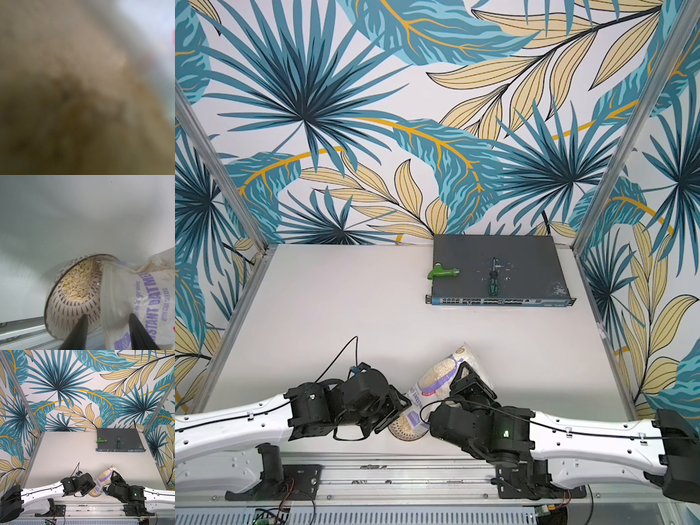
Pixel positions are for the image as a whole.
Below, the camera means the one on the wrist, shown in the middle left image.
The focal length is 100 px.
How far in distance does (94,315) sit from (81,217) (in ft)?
0.47

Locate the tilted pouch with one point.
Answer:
[165,296]

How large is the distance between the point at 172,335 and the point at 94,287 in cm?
12.0

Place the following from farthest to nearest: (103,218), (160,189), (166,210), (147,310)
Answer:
(166,210) → (160,189) → (103,218) → (147,310)

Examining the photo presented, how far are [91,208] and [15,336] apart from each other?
0.662ft

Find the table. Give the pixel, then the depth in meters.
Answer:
(59,220), 0.127 meters

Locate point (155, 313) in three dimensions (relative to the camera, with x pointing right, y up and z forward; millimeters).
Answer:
(63, -44, 80)

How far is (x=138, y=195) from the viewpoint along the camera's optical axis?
0.546ft

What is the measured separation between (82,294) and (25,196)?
0.14m

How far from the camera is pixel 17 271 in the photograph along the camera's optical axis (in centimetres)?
13.0

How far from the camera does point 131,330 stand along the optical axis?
82 mm

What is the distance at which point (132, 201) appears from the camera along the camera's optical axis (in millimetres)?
165

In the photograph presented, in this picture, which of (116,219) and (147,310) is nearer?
(147,310)

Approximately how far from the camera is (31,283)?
14.3 cm

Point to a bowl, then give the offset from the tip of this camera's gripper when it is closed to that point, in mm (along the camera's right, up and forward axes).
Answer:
(74, 311), offset (-39, -21, 67)

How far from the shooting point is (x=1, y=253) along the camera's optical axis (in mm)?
118

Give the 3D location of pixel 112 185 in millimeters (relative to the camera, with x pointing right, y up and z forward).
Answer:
(37, 106, 138)

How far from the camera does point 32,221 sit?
0.385 feet

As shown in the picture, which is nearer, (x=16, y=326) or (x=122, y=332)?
(x=122, y=332)

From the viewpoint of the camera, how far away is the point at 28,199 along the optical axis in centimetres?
10.9
